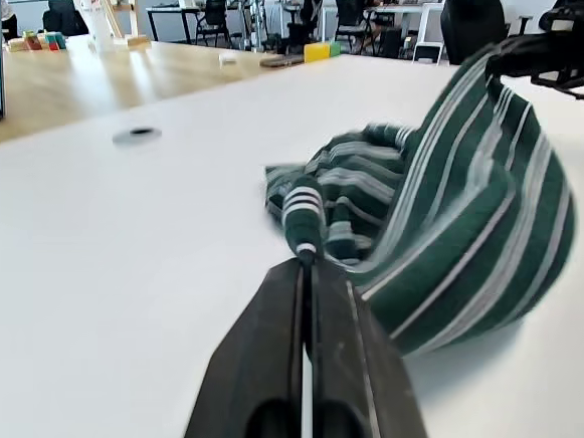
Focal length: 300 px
1. Is pixel x=378, y=133 less than 16 centimeters from the camera?
no
2. Kindly provide the distance between pixel x=135, y=136 and pixel x=506, y=244. Answer in centimeters. Number only.
40.9
3. Looking at this photo, what's the depth of pixel x=14, y=266, in centimeters? Number only.
21.3
4. Range to pixel x=135, y=136, in centimeters? Number only.
39.5
5. For this image, determine the depth of pixel x=533, y=237. Answer in centimeters. Number only.
13.0
6. Does the camera see pixel x=308, y=213 from a shorter distance than pixel x=506, y=244?
yes
7. In this image, is pixel x=536, y=278 over 6.5 centimeters away from the camera?
yes
8. How far is pixel x=378, y=133 from pixel x=308, y=213, in centimeters? Number only.
21.7
